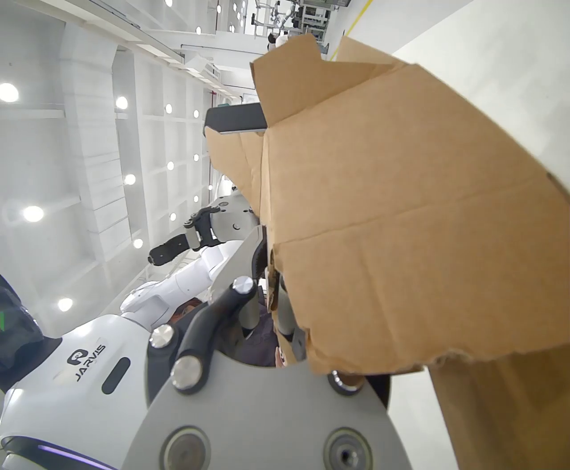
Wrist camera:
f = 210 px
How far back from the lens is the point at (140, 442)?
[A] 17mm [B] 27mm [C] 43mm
[C]
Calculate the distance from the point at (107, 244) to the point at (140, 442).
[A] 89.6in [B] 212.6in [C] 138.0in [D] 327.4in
[B]
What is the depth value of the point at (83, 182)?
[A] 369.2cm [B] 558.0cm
[A]
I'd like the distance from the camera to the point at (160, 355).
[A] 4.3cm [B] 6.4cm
[B]
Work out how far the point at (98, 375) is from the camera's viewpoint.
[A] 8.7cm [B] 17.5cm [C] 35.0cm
[C]
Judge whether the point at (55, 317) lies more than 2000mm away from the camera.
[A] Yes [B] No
[A]
